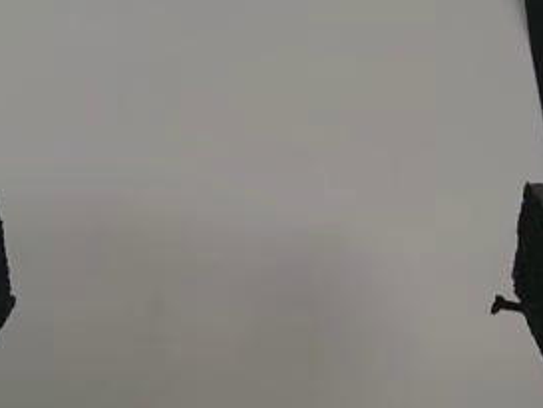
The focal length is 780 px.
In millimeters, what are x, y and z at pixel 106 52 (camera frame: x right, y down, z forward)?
(-84, -77, 404)

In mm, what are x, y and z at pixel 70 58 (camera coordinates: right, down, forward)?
(-101, -73, 402)

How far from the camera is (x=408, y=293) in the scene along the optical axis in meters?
0.309

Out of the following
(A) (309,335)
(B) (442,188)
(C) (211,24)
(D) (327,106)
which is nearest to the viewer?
(A) (309,335)

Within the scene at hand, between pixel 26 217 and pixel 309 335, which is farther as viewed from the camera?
pixel 26 217

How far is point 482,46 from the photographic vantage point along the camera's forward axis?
15.59 inches

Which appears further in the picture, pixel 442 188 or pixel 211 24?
pixel 211 24

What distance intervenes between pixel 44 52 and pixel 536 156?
0.248m

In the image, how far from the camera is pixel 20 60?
40.3cm

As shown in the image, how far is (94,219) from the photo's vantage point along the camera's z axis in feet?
1.114

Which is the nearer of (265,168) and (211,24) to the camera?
(265,168)

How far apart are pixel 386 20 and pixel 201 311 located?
0.633 feet

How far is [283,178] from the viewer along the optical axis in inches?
13.74

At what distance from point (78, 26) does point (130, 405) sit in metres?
0.218

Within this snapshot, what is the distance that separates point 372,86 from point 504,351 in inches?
5.87

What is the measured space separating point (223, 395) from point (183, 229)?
0.078 metres

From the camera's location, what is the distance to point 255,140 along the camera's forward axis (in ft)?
1.191

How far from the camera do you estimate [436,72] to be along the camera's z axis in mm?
385

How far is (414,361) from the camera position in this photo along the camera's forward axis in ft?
0.954

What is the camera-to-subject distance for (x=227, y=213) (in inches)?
13.30

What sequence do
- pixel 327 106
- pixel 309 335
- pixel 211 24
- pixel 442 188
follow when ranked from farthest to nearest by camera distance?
pixel 211 24 > pixel 327 106 > pixel 442 188 > pixel 309 335

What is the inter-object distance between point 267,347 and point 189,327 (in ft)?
0.104

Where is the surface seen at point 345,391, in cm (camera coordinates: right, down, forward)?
(2.7, 6.9, 28.5)
